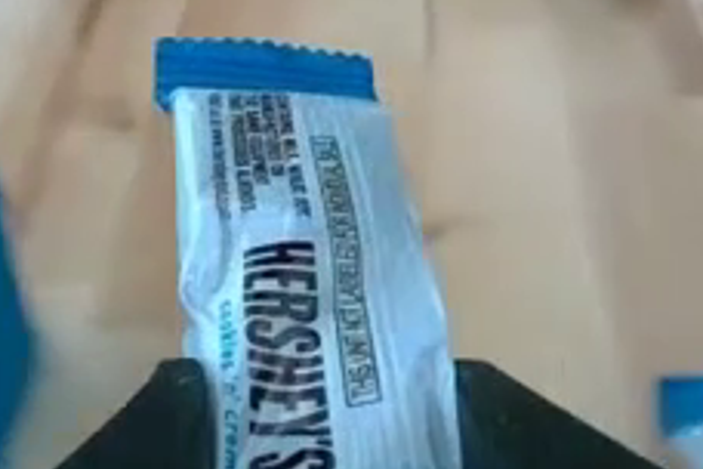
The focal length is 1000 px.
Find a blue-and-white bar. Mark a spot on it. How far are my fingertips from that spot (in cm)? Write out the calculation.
Where the fingertips would meet: pixel (326, 406), depth ~ 11.0 cm
Blue-and-white bar: pixel (303, 319), depth ~ 10.9 cm
Ahead = object depth - fingertip depth = 10.9 - 11.0 = -0.1 cm
Right of the fingertips ~ -0.2 cm
Down from the fingertips ~ -1.0 cm
Distance = sqrt(ahead**2 + right**2 + down**2) = sqrt((-0.1)**2 + (-0.2)**2 + (-1.0)**2) = 1.0 cm
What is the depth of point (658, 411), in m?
0.217
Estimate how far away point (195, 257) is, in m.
0.117
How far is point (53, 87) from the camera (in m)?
0.366
